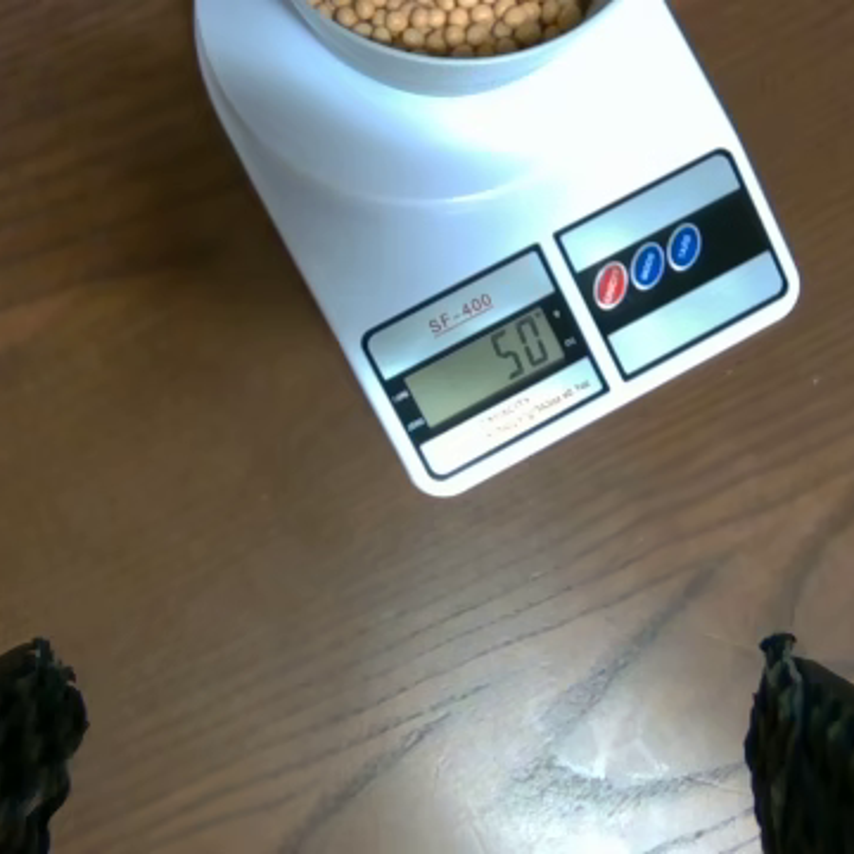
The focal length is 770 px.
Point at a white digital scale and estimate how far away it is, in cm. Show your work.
Position in the image: (527, 228)
Edge pixels: (296, 264), (690, 56)
Apparent size = √((690 - 296)² + (264 - 56)²) = 446 px
True size ≈ 15.0 cm
Depth = focal length × true size / apparent size = 770 × 15.0 / 446 = 25.9 cm
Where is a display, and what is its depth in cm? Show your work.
Position in the image: (518, 347)
Edge pixels: (417, 402), (552, 332)
Apparent size = √((552 - 417)² + (402 - 332)²) = 152 px
True size ≈ 5.1 cm
Depth = focal length × true size / apparent size = 770 × 5.1 / 152 = 25.8 cm
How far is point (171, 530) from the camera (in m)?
0.268
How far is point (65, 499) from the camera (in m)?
0.267
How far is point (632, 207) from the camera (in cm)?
25.8
